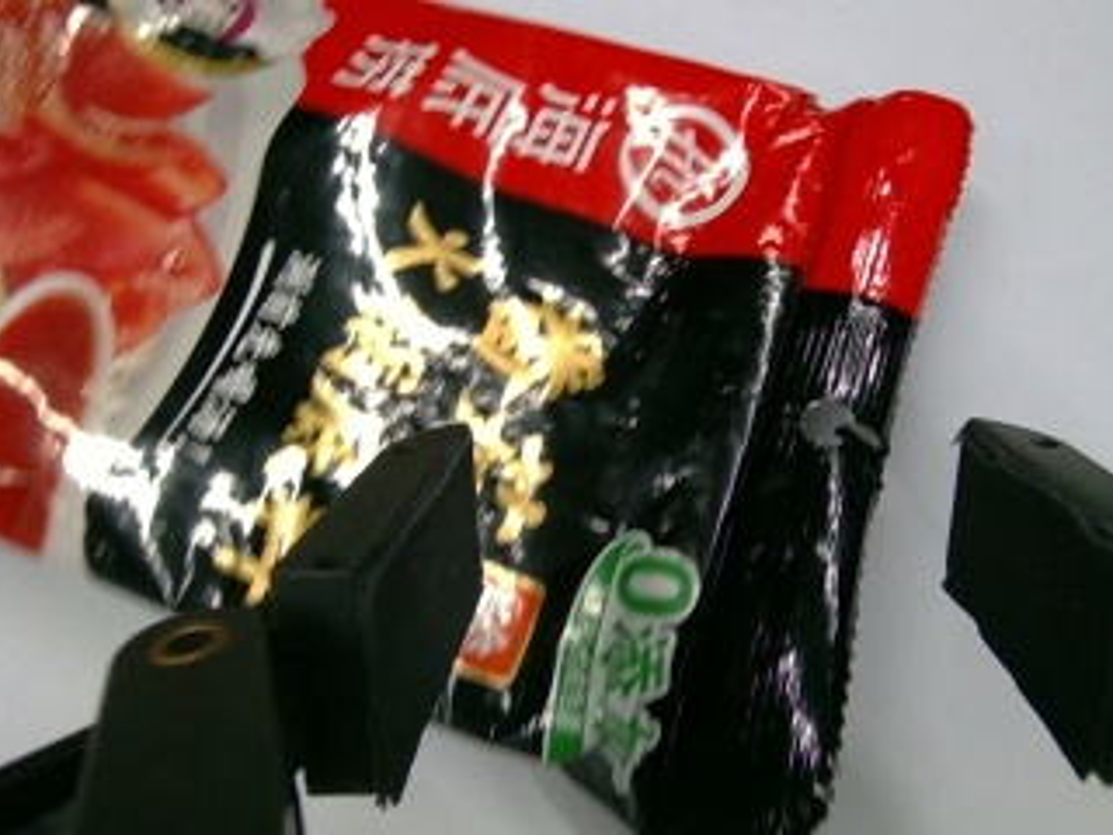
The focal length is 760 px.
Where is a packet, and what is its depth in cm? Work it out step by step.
Location: (586, 252)
Edges: (87, 310), (878, 482)
Size in pixels = sqrt((878 - 87)^2 + (482 - 310)^2) = 809 px
Physical size ≈ 13.8 cm
Distance from the camera = focal length * physical size / size in pixels = 760 * 13.8 / 809 = 13.0 cm
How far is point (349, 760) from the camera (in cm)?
6.6
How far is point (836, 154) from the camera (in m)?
0.144
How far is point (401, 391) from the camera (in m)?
0.130
